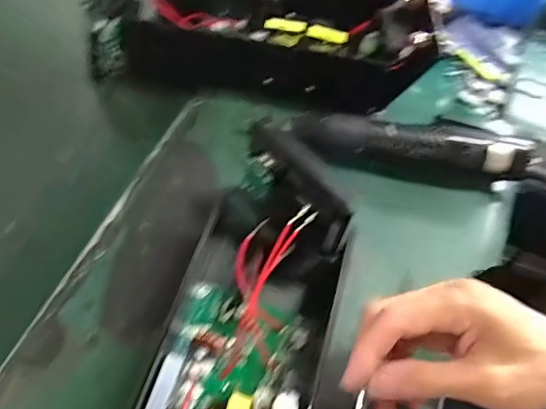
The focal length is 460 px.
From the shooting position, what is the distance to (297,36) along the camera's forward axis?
0.44 m

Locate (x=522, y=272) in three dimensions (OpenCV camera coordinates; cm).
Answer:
(55.9, 15.4, 107.0)

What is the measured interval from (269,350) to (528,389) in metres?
0.15

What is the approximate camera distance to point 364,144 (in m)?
0.40

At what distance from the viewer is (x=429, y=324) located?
0.841ft

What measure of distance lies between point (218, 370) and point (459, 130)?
0.28 m

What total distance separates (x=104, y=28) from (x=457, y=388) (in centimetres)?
39.3

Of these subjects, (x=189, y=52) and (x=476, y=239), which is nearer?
(x=476, y=239)

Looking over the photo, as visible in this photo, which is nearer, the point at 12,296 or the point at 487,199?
the point at 487,199

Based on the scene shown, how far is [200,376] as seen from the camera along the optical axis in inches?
11.73

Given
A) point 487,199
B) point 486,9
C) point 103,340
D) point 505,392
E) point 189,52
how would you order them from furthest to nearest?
point 486,9 → point 189,52 → point 487,199 → point 103,340 → point 505,392

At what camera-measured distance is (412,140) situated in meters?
0.40

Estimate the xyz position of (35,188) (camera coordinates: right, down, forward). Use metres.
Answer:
(-0.661, -0.045, 1.222)

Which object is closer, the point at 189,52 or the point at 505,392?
the point at 505,392

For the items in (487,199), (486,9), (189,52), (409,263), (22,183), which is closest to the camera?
(409,263)

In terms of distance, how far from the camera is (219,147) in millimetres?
412

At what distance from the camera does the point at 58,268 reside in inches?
22.34

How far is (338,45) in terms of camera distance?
442 millimetres

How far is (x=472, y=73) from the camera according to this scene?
0.49 meters

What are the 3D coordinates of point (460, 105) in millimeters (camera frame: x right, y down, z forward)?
(184, -97, 470)

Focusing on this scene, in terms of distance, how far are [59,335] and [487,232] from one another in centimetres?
34.4

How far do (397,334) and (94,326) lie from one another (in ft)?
0.68

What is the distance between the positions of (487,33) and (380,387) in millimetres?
412
